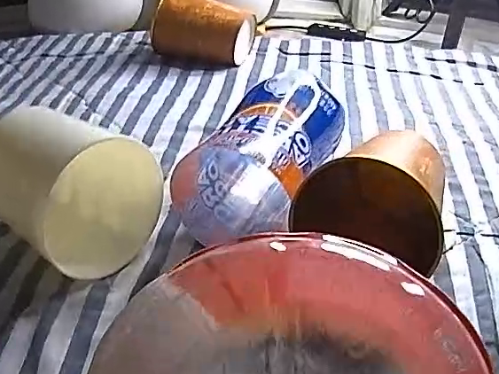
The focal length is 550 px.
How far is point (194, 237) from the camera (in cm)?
29.8
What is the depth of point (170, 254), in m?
0.289
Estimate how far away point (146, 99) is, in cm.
43.9
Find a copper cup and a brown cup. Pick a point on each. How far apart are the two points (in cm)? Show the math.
Copper cup: pixel (381, 196), depth: about 24.7 cm
Brown cup: pixel (194, 28), depth: about 47.0 cm
Difference in the image plane: about 23.0 cm
Depth difference = 47.0 - 24.7 = 22.3 cm
Distance = sqrt(difference in the image plane^2 + depth difference^2) = sqrt(23.0^2 + 22.3^2) = 32.0 cm
